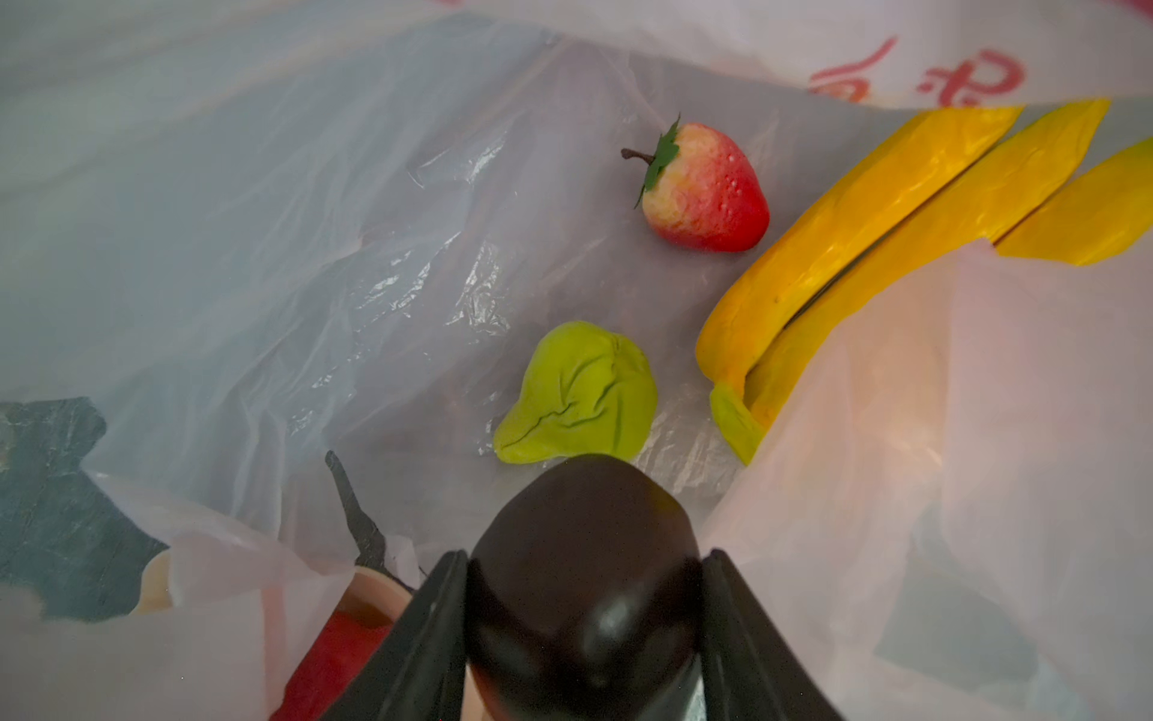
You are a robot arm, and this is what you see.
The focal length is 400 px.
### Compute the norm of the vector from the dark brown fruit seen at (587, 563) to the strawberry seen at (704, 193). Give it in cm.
About 18.5 cm.

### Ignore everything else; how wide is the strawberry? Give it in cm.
About 6.1 cm.

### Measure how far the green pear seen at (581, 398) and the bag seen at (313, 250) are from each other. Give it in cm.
About 20.7 cm.

